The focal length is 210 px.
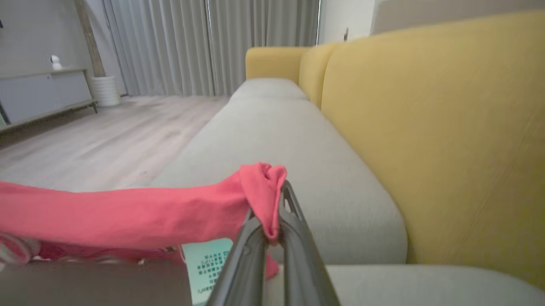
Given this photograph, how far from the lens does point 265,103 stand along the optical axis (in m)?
1.107

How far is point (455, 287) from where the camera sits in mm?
245

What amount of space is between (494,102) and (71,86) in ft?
9.897

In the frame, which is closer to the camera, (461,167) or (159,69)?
(461,167)

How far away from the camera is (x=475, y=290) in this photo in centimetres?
24.2

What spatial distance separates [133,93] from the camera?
334.2 centimetres

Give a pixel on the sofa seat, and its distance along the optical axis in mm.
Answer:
(298, 140), 651 mm

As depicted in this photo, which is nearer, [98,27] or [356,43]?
[356,43]

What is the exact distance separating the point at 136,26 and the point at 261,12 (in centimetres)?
179.5

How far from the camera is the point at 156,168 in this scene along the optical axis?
1229 mm

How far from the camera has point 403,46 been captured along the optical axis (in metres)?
0.503

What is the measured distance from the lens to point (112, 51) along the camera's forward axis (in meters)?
2.984

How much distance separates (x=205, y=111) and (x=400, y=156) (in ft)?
7.616

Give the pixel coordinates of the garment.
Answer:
(127, 216)

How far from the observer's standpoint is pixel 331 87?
40.97 inches

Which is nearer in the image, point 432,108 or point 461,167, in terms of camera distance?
point 461,167

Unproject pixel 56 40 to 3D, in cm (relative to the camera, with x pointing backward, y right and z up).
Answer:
(-205.1, -227.0, 136.4)

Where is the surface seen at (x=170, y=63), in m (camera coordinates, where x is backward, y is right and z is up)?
(-3.133, -1.545, 1.612)

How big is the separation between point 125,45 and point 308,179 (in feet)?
12.747
